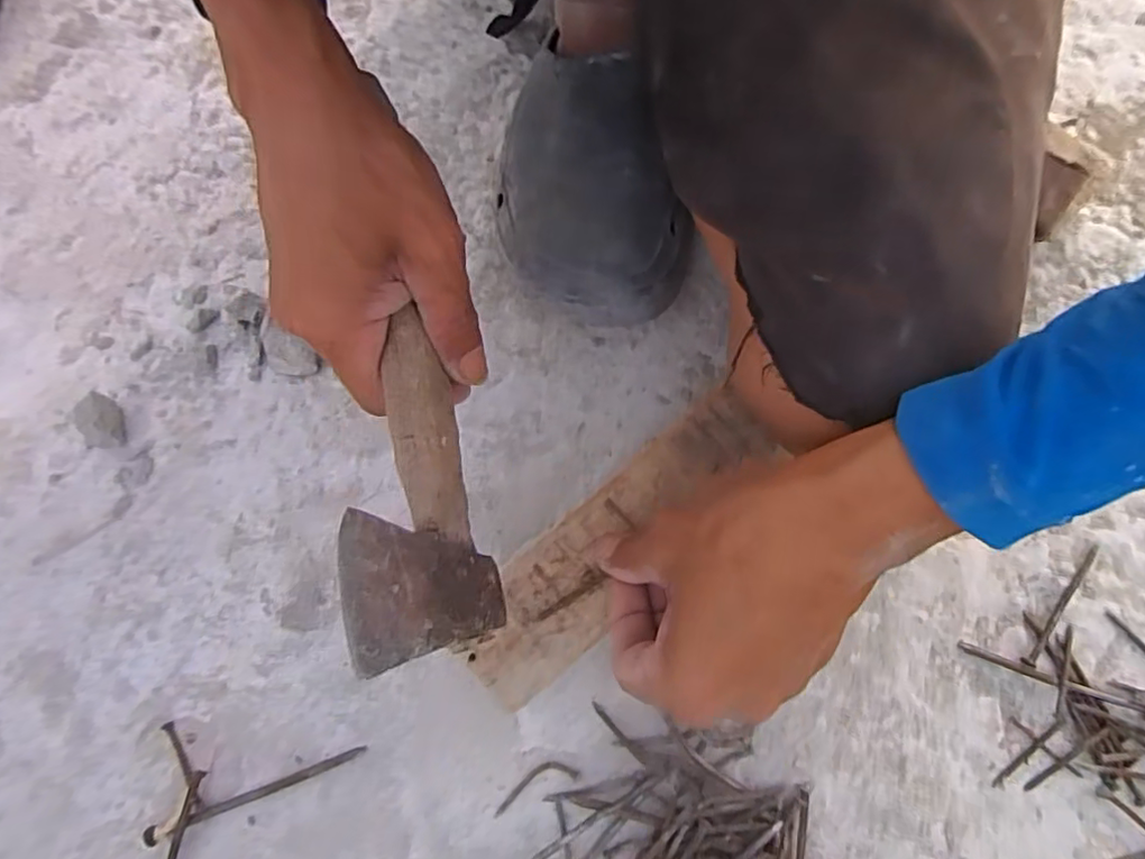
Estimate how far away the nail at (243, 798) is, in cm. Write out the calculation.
Opposite edges: (143, 839), (363, 745)
True size ≈ 11.1 cm
Size in the image = √((363 − 143)² + (839 − 745)²) = 239 px
Focal length ≈ 650 px
Distance = focal length × true size / size in the image = 650 × 11.1 / 239 = 30.2 cm
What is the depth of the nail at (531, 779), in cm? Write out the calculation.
Opposite edges: (493, 814), (579, 772)
True size ≈ 4.5 cm
Size in the image = √((579 − 493)² + (814 − 772)²) = 96 px
Distance = focal length × true size / size in the image = 650 × 4.5 / 96 = 30.5 cm
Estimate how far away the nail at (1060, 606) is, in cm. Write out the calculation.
Opposite edges: (1095, 544), (1028, 663)
True size ≈ 6.9 cm
Size in the image = √((1095 − 1028)² + (663 − 544)²) = 137 px
Distance = focal length × true size / size in the image = 650 × 6.9 / 137 = 32.7 cm
